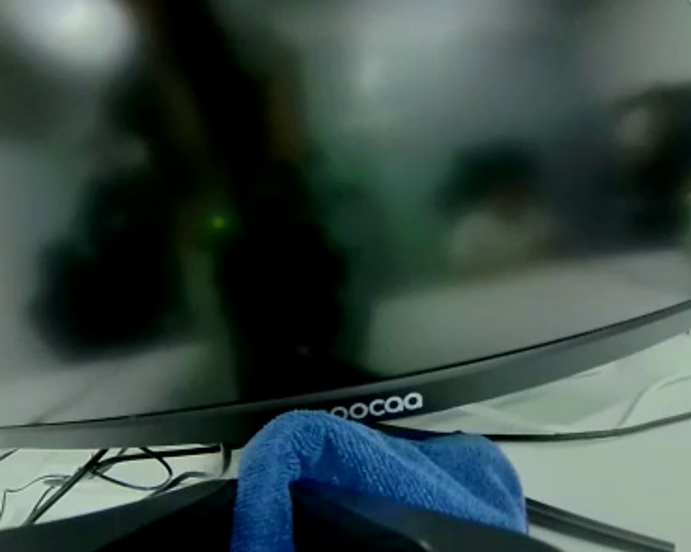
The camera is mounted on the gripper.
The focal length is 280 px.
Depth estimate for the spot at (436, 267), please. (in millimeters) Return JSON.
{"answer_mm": 100}

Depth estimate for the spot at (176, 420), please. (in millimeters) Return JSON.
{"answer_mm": 91}

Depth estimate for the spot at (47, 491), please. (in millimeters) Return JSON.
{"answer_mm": 123}

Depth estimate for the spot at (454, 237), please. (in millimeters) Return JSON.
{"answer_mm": 101}

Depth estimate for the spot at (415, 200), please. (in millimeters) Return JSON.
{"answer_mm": 98}

